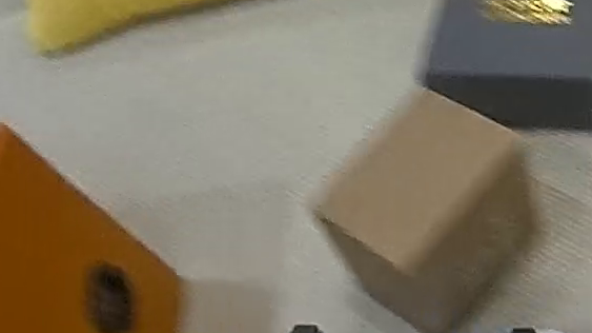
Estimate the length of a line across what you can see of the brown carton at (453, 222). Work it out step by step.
Real size ≈ 6.6 cm
Opposite edges: (364, 144), (504, 267)
Size in the image = √((504 - 364)² + (267 - 144)²) = 186 px
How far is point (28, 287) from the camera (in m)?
0.23
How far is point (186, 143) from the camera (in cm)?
38.5
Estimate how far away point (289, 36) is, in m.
0.41
